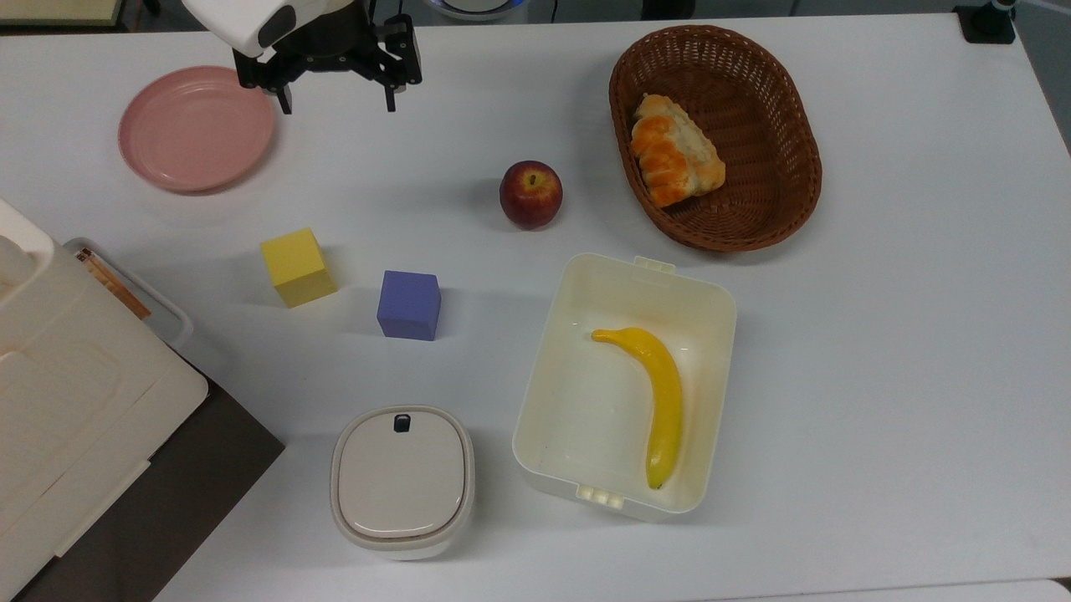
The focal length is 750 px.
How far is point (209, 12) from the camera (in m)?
0.485
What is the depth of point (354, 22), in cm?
56.0
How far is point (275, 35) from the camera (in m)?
0.503
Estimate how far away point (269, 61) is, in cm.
64.1
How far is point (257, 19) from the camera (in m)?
0.483
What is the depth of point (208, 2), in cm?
48.5
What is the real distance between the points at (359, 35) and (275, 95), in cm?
13.0
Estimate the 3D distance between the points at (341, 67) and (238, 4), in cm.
13.4
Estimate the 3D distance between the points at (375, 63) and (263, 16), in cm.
15.8
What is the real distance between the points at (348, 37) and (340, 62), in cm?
4.5
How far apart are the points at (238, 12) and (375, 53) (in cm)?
16.6
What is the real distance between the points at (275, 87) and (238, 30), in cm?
16.2
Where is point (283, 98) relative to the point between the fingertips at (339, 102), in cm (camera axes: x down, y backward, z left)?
0.5, 3.4, 4.1
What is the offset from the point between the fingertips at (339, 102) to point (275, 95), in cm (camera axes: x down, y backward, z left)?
0.2, 3.1, 4.8
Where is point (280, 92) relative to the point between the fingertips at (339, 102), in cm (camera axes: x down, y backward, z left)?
0.3, 4.3, 4.0
